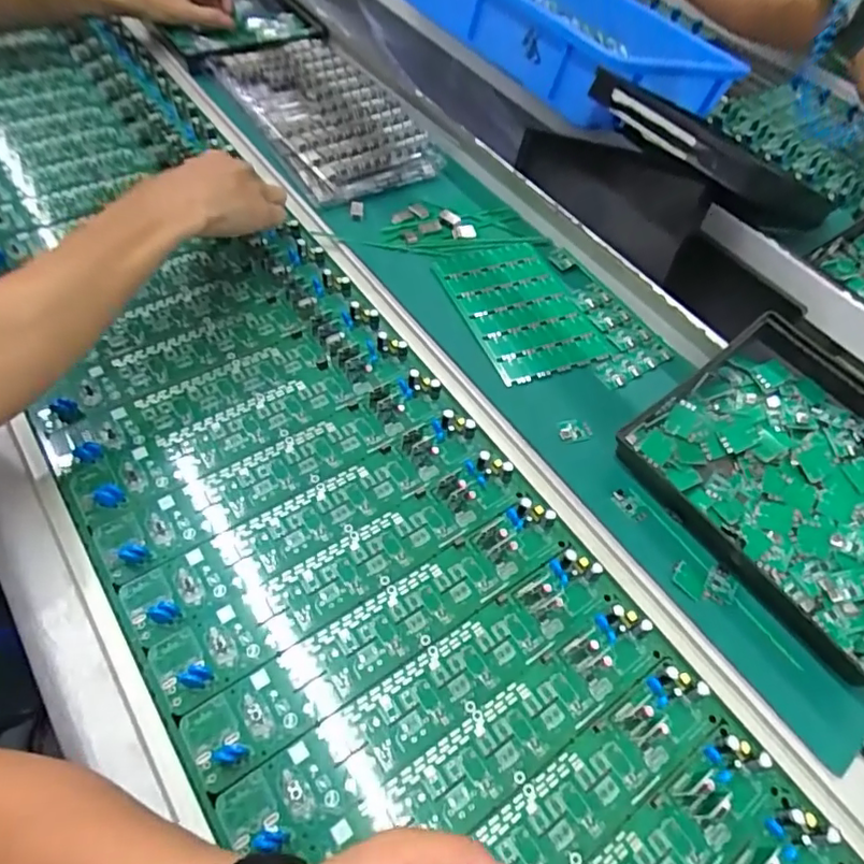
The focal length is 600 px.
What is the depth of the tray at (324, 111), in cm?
71.2
